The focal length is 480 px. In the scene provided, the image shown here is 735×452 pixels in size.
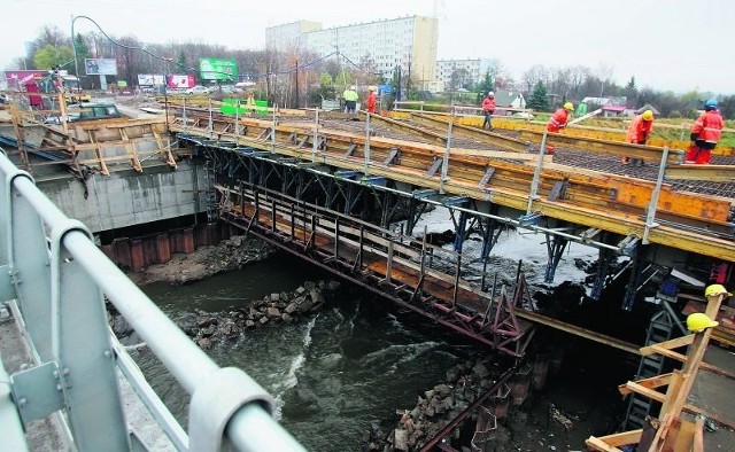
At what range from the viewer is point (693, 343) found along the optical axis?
5820 millimetres

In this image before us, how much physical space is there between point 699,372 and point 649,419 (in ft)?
3.55

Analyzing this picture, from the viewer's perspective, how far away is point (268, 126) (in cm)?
1463

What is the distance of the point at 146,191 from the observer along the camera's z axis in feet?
60.2

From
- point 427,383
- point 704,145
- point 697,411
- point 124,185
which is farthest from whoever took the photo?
point 124,185

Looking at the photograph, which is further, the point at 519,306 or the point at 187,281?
the point at 187,281

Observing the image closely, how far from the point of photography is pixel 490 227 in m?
10.6

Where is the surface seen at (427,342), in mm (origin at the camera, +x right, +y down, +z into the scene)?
(1738, 3360, 13891)

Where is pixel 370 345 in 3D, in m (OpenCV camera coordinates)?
(0.08, 3.44, 13.83)

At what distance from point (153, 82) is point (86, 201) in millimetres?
44219

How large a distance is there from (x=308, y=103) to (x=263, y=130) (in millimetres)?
33869

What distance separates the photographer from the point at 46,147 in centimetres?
1634

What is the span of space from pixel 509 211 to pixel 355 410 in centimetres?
576

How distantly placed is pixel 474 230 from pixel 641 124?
15.4 feet

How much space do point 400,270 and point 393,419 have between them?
4161 millimetres

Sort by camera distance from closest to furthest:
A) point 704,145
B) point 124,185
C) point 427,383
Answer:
point 704,145 < point 427,383 < point 124,185

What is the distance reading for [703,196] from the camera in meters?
7.32

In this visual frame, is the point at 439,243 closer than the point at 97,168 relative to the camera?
No

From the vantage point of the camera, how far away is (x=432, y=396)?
10.9m

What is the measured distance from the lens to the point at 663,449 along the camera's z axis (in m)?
4.68

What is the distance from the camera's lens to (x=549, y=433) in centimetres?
1022

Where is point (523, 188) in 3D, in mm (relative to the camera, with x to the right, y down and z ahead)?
(2937, -704, 9094)

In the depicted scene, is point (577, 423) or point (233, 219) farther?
point (233, 219)
